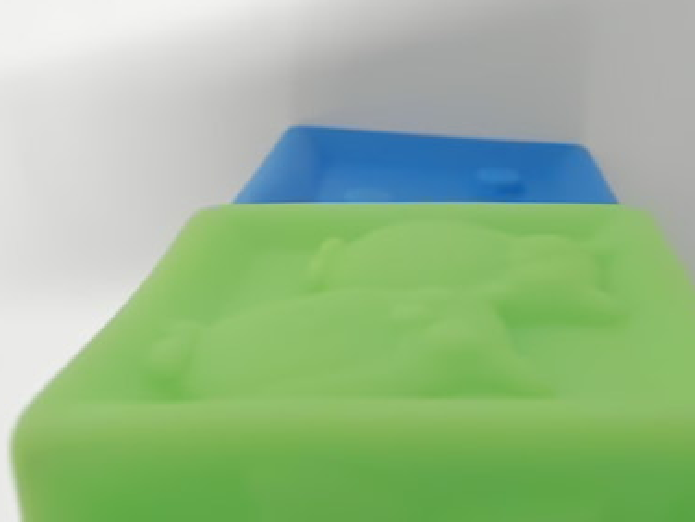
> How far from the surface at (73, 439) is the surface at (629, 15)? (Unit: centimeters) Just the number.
11.9
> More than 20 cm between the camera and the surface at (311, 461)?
No
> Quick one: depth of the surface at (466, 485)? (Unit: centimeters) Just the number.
6.9
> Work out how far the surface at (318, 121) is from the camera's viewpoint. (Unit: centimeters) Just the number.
16.4
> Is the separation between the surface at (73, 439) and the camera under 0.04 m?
No
